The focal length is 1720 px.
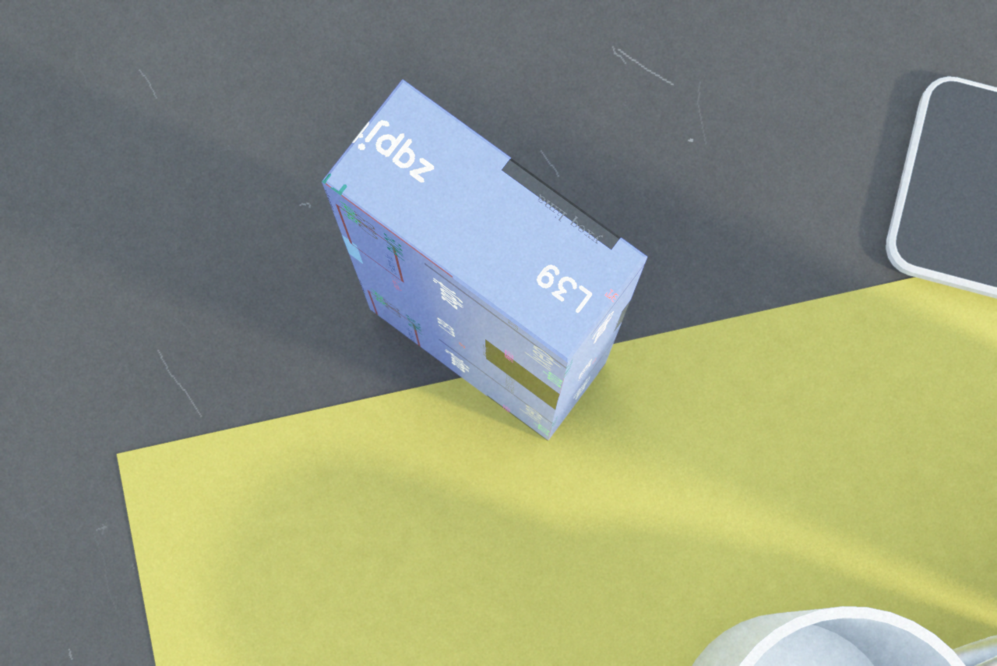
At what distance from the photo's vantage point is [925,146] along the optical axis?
61.9 cm

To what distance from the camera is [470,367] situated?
57.2 cm

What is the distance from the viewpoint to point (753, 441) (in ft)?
1.995

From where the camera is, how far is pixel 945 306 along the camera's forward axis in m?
0.617

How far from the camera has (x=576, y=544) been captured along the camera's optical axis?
601 millimetres

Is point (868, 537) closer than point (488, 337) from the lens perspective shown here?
No

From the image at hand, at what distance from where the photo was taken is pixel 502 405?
0.602 m

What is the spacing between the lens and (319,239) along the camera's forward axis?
0.622 meters

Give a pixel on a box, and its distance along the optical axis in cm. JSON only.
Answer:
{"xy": [480, 259], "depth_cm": 44.0}

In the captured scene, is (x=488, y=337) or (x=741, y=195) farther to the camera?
(x=741, y=195)

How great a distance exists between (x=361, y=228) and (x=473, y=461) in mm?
158

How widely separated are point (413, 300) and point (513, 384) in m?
0.043

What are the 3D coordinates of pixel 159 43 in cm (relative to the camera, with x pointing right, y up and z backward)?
(-12.5, 10.7, -63.5)

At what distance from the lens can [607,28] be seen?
63.6 cm

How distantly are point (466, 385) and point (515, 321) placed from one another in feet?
0.577

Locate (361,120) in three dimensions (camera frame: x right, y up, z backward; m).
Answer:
(-0.050, 0.078, -0.630)

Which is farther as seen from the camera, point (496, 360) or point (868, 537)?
point (868, 537)

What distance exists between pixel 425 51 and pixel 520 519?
17.6cm
